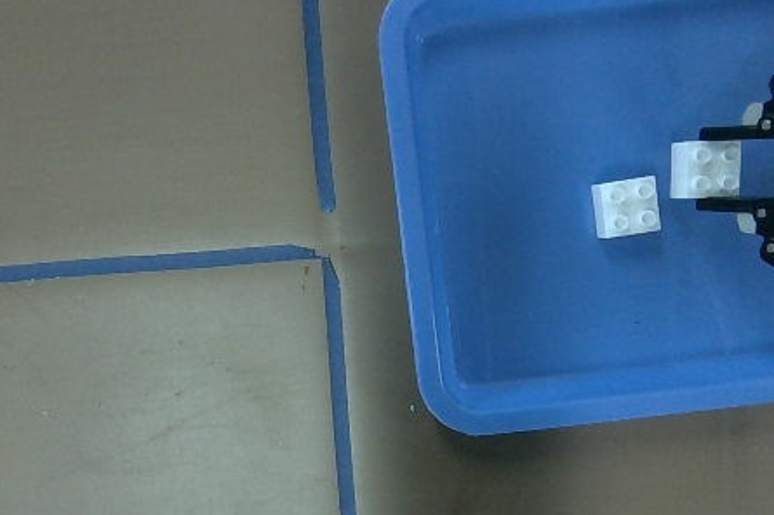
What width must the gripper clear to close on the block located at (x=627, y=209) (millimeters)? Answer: I'd put it at 36 mm.
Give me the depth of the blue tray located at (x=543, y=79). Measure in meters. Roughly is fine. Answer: That's 0.48 m.
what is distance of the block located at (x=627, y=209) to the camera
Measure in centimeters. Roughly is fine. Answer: The block located at (x=627, y=209) sits about 47 cm away.
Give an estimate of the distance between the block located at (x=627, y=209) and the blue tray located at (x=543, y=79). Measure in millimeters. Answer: Somewhere around 93 mm.
